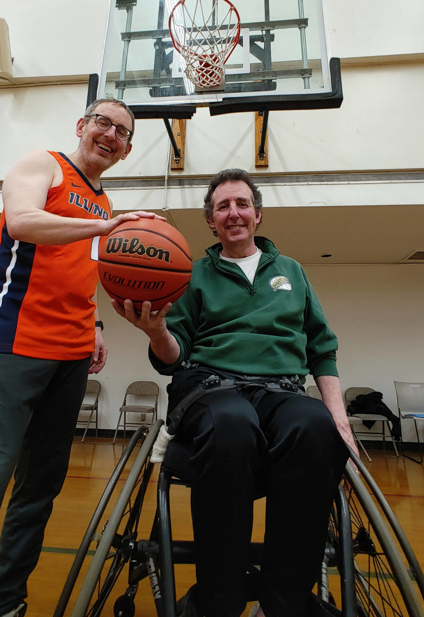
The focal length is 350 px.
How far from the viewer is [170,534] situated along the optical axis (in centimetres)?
69

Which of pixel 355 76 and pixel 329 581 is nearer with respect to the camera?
pixel 329 581

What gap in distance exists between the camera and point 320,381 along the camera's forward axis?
107 cm

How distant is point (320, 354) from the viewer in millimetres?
1080

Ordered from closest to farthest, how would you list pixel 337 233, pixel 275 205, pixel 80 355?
pixel 80 355
pixel 275 205
pixel 337 233

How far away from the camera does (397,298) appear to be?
448 cm

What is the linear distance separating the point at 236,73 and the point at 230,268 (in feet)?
7.16

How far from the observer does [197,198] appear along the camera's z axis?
3.01 m

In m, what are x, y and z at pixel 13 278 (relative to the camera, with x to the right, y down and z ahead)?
(-0.54, -0.08, 0.96)

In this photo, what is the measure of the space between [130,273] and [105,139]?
561 mm

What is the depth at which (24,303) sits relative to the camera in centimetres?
95

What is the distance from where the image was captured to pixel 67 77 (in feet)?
11.0

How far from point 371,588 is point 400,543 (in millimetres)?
896

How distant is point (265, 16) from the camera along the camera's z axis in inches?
109

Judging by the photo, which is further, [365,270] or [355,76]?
[365,270]

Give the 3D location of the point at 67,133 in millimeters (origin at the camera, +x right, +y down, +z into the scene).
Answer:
(-1309, -1584, 3296)

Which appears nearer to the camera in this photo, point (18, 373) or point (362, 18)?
point (18, 373)

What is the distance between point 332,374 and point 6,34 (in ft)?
13.6

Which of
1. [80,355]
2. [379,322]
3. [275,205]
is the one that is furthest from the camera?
[379,322]

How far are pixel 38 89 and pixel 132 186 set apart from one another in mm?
1377

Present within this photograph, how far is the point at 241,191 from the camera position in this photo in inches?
43.1

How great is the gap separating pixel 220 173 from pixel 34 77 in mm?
3227

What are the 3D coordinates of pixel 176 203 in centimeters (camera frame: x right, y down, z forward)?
(-30, -89, 304)
